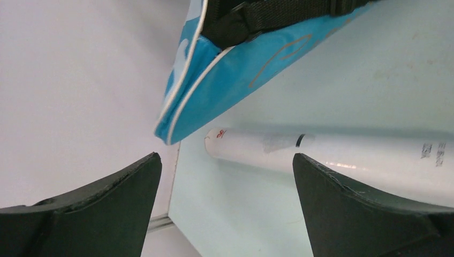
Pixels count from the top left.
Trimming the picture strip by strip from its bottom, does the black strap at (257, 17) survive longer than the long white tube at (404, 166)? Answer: Yes
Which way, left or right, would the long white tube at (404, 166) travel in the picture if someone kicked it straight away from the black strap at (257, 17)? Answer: Right
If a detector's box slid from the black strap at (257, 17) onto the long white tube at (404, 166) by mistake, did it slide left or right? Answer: Right
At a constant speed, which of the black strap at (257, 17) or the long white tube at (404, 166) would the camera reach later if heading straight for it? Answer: The long white tube
